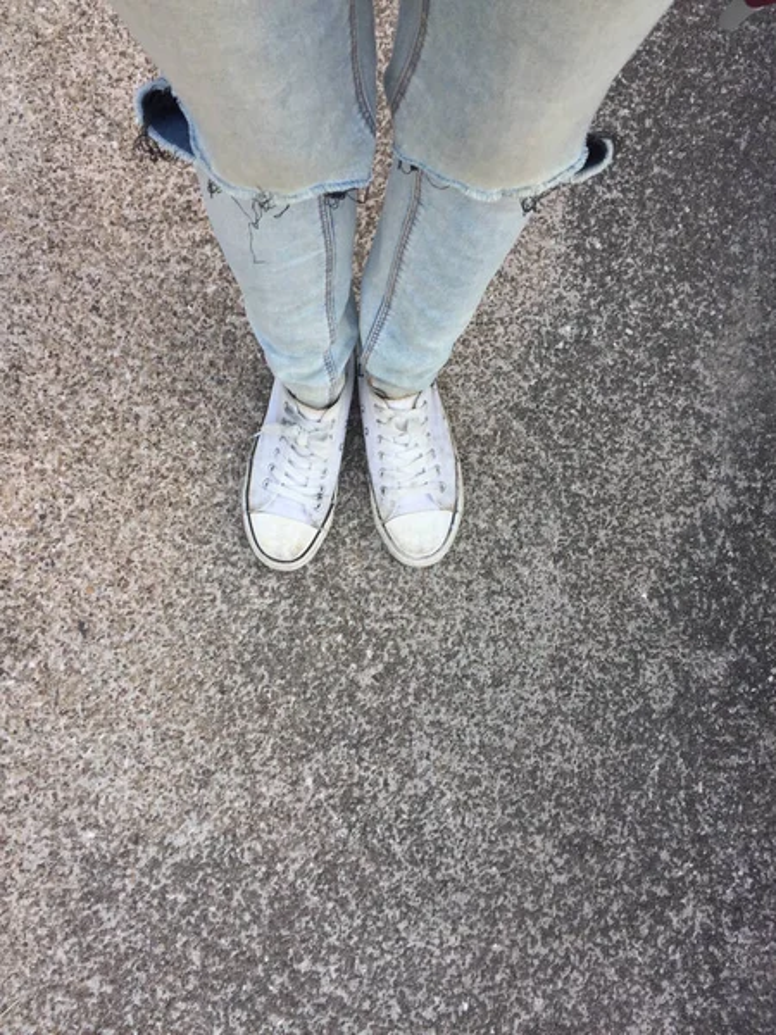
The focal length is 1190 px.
**Question:** How much is the distance from the white sneaker seen at column 294, row 476 to the pair of white sneakers seen at column 316, row 475?
**Answer:** 2.3 cm.

**Question:** Where along the depth axis is the white sneaker seen at column 294, row 476, counting from the camera?
**Answer:** 119.7 cm.

**Question:** Checking: how far is the pair of white sneakers seen at column 316, row 475 from my camera right now?
**Answer:** 120.0 cm.

**Question:** How far off is the sneaker toe cap seen at column 419, row 532 from whoever took this picture?
**Answer:** 119.8 cm.

